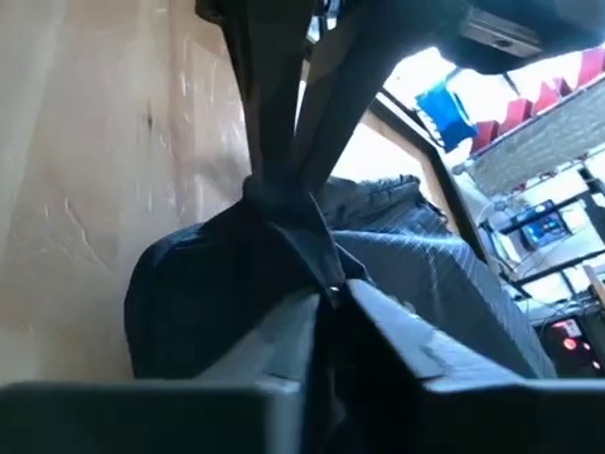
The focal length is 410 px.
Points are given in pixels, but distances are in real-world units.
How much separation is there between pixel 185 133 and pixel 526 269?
3967mm

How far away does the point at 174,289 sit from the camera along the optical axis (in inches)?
5.07

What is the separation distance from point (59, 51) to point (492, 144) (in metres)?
4.171

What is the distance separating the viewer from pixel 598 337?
270.0 cm

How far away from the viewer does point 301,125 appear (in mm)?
124

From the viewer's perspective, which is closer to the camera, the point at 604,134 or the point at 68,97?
the point at 68,97

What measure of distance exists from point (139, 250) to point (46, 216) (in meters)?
0.042

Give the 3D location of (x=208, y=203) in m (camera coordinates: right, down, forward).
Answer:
(-0.057, -0.014, 0.246)

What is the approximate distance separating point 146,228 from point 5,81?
9.3 cm

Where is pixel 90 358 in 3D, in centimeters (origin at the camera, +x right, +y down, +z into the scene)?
(-8.2, 5.1, 15.5)

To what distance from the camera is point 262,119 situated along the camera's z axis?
11.4 centimetres

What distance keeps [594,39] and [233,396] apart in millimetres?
157

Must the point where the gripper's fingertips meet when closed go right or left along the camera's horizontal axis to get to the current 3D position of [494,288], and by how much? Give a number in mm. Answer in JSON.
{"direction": "right", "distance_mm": 83}

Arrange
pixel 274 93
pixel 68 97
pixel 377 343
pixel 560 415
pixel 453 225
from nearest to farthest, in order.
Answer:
pixel 560 415 < pixel 377 343 < pixel 274 93 < pixel 68 97 < pixel 453 225

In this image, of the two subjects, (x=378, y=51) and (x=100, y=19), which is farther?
(x=100, y=19)

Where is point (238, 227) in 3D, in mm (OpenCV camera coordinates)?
(-20, 0, 126)

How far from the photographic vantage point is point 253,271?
0.396 feet

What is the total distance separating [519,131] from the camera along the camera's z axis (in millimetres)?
3735

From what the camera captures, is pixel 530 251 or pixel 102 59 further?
pixel 530 251

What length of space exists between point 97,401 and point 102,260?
16.2 centimetres

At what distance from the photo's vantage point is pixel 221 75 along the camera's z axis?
0.330 meters

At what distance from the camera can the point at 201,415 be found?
0.034 metres

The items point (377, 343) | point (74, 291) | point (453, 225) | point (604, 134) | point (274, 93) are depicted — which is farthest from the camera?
point (604, 134)

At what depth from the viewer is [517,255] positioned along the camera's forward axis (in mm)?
3778

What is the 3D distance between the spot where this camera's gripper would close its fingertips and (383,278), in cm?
5.6

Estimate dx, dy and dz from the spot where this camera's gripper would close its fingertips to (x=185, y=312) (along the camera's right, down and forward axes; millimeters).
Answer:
(-45, 7, 17)

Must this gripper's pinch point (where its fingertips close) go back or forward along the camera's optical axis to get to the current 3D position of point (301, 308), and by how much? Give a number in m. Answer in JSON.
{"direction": "back", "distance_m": 0.025}
